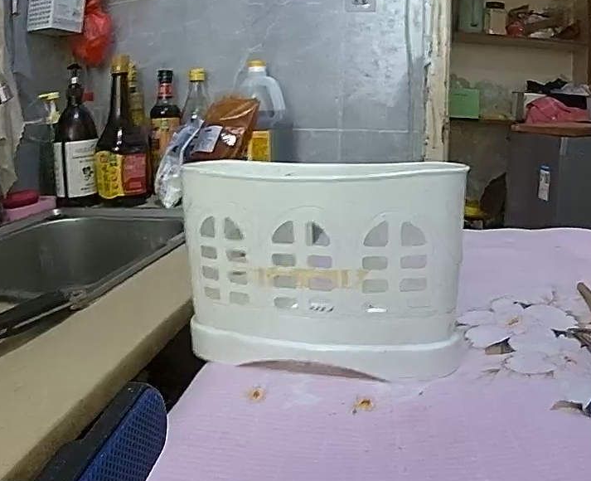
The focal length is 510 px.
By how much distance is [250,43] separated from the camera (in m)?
0.956

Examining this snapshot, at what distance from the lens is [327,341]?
0.305 meters

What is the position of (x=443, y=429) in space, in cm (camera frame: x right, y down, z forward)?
(7.4, 9.9, 24.4)

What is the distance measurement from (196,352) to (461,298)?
0.228 meters

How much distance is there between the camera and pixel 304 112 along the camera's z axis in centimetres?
96.7

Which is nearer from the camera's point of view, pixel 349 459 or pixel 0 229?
pixel 349 459

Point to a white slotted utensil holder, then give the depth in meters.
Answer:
(327, 264), 0.293 meters

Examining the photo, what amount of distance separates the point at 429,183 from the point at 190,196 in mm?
152

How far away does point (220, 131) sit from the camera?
0.881 meters

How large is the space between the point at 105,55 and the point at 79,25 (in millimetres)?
129

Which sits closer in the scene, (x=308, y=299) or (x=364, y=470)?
(x=364, y=470)

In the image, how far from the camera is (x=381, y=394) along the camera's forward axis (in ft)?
0.934

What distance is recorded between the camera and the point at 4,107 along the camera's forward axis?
2.381ft

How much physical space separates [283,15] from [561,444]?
91.1cm

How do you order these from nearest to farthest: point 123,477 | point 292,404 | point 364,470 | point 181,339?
point 123,477 → point 364,470 → point 292,404 → point 181,339

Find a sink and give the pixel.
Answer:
[75,251]

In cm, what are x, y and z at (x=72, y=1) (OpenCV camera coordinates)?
(-45.5, -46.0, 85.5)

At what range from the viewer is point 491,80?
208.2cm

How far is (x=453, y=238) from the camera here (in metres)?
0.291
